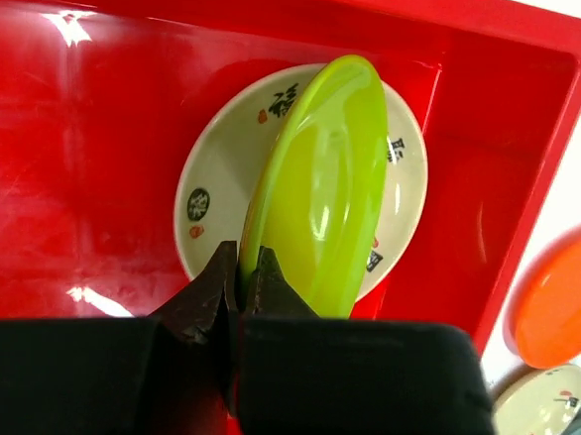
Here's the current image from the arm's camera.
Out of the red plastic bin at 88,77 and the lime green plate at 315,202, the one positioned closer to the gripper's fingertips is the lime green plate.
Best lateral move for the gripper to clear the cream plate at 227,158: right.
